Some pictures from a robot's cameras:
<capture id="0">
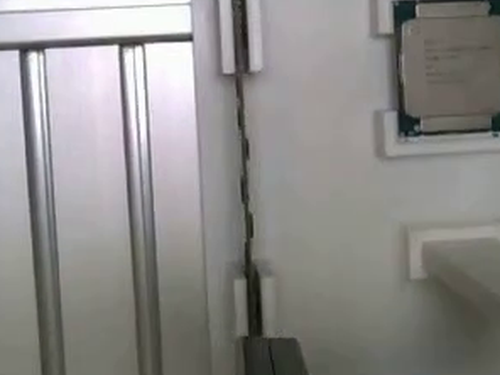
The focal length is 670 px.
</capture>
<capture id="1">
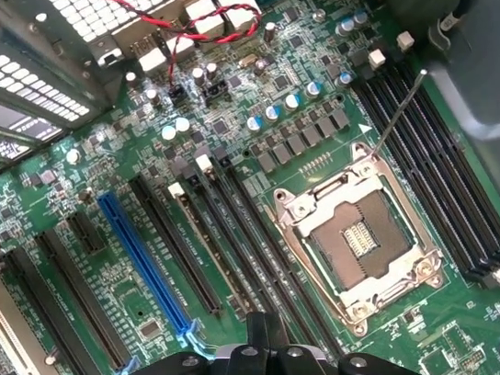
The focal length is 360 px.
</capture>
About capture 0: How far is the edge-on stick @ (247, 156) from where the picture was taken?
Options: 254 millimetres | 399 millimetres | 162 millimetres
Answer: 254 millimetres
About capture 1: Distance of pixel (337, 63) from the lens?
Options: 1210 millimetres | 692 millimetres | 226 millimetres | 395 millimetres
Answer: 226 millimetres
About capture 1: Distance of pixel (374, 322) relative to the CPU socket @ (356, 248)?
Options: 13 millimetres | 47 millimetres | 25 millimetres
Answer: 47 millimetres
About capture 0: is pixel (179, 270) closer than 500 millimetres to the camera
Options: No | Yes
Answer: Yes
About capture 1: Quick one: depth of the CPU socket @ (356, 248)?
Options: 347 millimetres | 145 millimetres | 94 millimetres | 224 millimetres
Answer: 224 millimetres
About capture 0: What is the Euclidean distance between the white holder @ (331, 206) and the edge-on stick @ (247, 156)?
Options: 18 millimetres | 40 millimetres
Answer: 40 millimetres
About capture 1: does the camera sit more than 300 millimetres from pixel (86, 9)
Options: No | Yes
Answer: No
